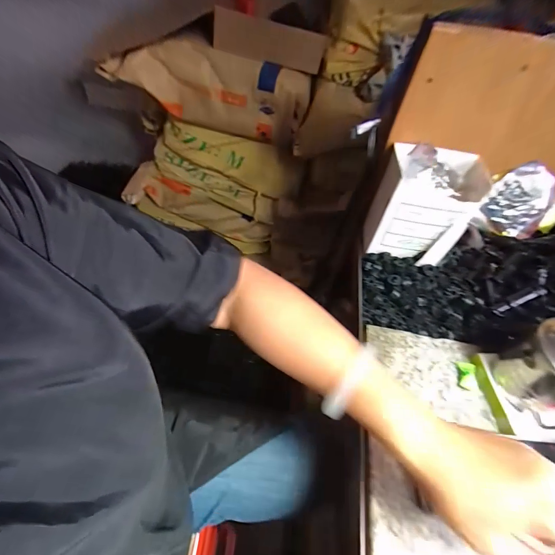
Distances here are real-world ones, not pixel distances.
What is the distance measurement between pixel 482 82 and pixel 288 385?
0.472 metres

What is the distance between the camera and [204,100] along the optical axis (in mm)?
894

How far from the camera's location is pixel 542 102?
39.7cm

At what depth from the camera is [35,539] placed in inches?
6.84

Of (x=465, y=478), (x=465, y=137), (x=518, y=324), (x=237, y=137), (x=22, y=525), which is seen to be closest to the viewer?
(x=22, y=525)

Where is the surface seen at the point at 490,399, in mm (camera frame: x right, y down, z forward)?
(248, 142, 370)

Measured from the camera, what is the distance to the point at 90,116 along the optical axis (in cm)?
140.4

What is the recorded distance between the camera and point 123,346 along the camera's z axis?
22.9 cm

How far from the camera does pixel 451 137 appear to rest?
45.1 cm

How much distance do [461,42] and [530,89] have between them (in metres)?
0.110

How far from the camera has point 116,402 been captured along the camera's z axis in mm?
226

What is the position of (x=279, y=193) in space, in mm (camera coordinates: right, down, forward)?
(7, -276, 1056)

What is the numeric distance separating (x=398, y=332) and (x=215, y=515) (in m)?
0.343

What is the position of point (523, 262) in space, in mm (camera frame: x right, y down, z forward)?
(331, -20, 429)

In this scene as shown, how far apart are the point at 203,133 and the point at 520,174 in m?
0.820

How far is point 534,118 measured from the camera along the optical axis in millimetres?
416

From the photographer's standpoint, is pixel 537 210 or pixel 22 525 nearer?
pixel 22 525

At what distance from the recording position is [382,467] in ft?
1.020

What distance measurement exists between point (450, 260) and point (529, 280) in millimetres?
100

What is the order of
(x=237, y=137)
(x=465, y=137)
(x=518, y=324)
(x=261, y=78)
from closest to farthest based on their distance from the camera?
(x=518, y=324) → (x=465, y=137) → (x=261, y=78) → (x=237, y=137)

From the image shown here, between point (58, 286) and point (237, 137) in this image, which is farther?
point (237, 137)

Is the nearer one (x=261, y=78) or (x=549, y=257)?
(x=549, y=257)

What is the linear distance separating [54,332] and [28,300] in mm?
24
